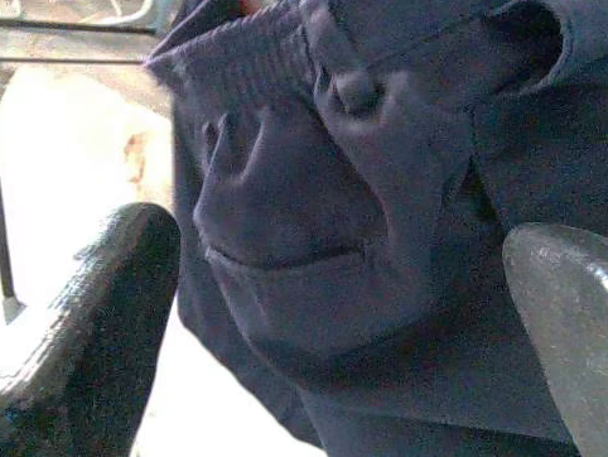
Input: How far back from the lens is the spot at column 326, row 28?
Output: Roughly 15.7 centimeters
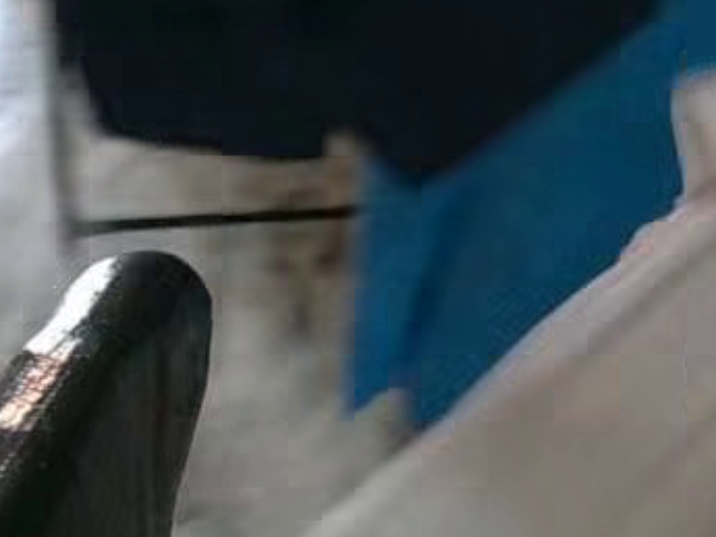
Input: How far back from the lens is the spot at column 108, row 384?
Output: Roughly 7.3 centimeters
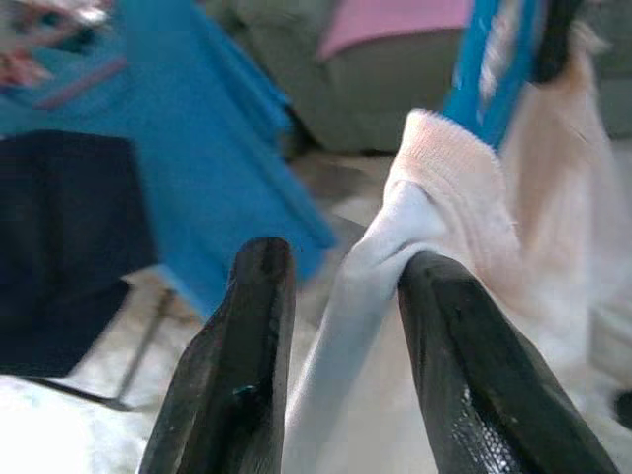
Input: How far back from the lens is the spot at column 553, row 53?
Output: Roughly 20.6 centimeters
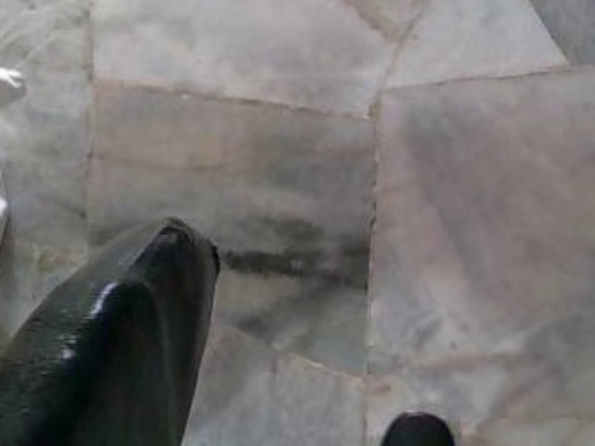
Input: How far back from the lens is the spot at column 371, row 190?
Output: Roughly 67.4 centimeters
